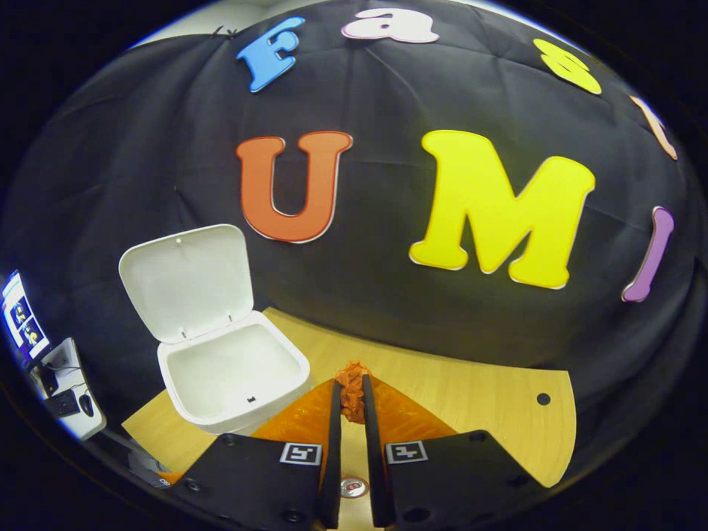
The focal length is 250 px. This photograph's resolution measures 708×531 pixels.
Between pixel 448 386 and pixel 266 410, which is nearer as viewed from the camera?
pixel 266 410

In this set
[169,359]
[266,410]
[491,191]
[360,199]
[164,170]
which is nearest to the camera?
[266,410]

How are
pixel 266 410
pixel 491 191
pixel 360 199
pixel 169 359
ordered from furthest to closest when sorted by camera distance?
pixel 360 199, pixel 491 191, pixel 169 359, pixel 266 410

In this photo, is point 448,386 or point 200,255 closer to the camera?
point 200,255

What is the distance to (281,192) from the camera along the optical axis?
58.6 cm

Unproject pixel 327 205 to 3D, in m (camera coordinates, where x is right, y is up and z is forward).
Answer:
(-0.062, 0.160, 0.548)

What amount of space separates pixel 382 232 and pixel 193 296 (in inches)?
15.75

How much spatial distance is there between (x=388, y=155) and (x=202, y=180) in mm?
635

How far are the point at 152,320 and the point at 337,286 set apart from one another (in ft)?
1.51

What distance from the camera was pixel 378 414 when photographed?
8.6cm

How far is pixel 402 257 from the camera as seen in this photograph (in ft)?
1.71

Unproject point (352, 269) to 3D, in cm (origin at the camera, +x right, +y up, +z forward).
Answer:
(-0.3, -1.0, 59.1)

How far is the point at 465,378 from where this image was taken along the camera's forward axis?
0.58m

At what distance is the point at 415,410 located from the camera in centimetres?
8.8

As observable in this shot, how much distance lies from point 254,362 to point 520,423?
0.72 meters

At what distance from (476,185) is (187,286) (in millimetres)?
546

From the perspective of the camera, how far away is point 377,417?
3.27 inches

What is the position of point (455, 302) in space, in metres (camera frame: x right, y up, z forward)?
(0.240, -0.096, 0.523)

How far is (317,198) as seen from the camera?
21.73 inches

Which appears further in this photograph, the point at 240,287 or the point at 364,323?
the point at 364,323

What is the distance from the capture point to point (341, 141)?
474mm

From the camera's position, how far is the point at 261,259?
714mm

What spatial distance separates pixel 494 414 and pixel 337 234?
693mm
